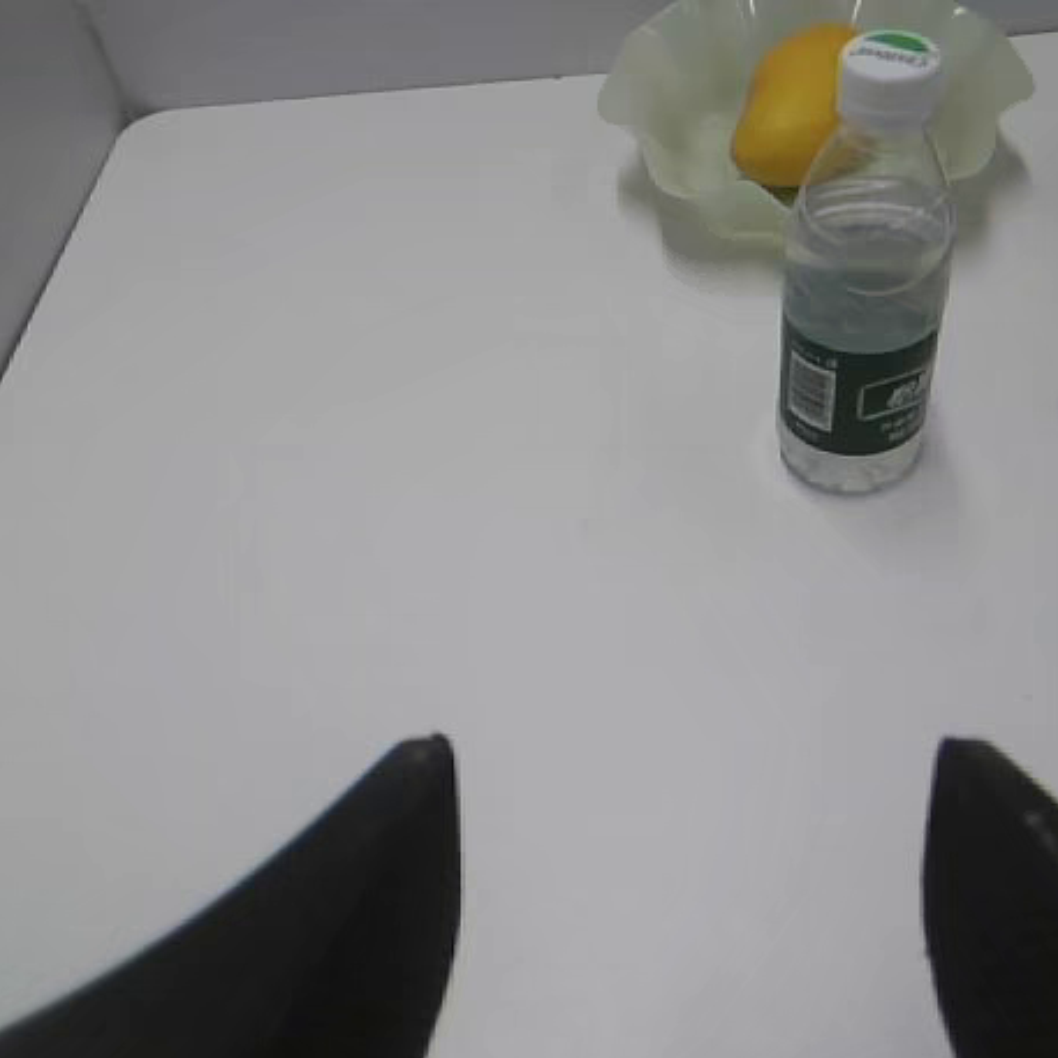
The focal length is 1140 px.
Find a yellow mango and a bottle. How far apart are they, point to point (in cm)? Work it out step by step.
Yellow mango: at (788, 116), depth ≈ 55.5 cm
Bottle: at (871, 232), depth ≈ 36.7 cm
Difference in the image plane ≈ 10.3 cm
Depth difference = 55.5 - 36.7 = 18.8 cm
Total distance = √(difference in the image plane² + depth difference²) = √(10.3² + 18.8²) = 21.4 cm
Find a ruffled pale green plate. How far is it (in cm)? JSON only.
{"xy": [674, 86], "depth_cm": 61.1}
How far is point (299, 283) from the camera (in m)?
0.568
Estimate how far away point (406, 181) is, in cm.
62.2
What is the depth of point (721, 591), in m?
0.428
